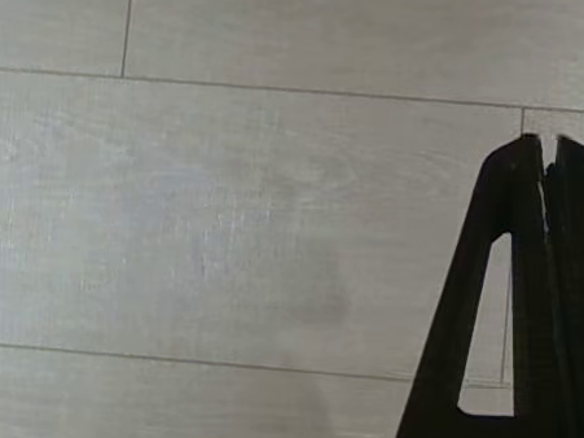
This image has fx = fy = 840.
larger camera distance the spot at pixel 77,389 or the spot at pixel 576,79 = The spot at pixel 77,389
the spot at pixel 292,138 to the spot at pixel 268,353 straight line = 15 cm
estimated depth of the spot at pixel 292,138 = 61 cm
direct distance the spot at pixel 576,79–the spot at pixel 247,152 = 24 cm
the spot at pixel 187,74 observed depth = 63 cm
